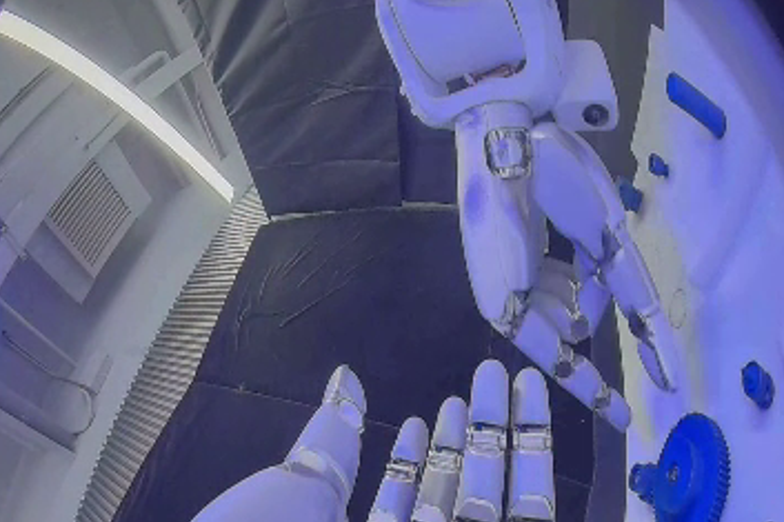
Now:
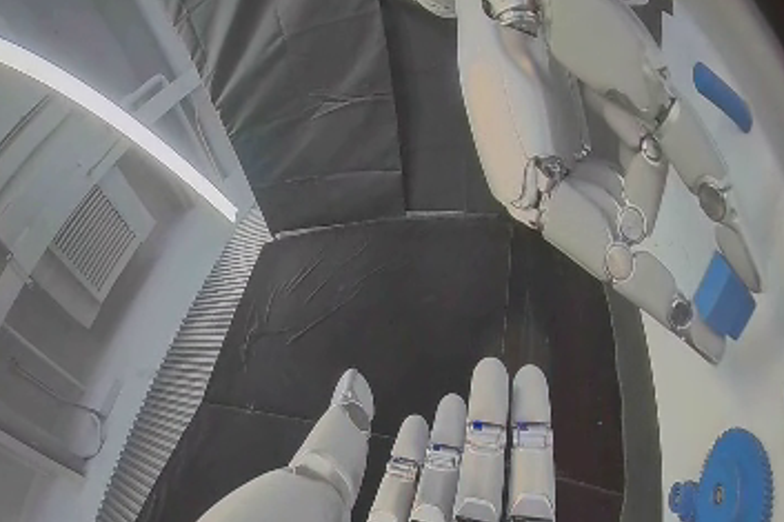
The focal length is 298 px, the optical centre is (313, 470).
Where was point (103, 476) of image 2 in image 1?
[92, 452]
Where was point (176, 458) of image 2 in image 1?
[166, 435]
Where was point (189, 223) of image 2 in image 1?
[185, 200]
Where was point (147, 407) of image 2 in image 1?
[139, 384]
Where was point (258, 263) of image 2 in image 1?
[254, 244]
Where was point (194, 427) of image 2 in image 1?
[185, 405]
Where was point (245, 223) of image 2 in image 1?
[242, 202]
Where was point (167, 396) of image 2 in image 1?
[159, 374]
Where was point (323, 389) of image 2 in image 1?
[314, 374]
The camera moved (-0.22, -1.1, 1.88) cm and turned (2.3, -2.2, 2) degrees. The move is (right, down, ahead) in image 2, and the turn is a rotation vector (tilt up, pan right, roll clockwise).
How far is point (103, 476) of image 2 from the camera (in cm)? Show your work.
Same point in image 1: (92, 452)
Lens distortion: too large to triangulate
Estimated depth ≈ 134.2 cm
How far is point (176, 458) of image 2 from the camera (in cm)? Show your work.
Same point in image 1: (166, 435)
Lens distortion: too large to triangulate
Estimated depth ≈ 104.8 cm
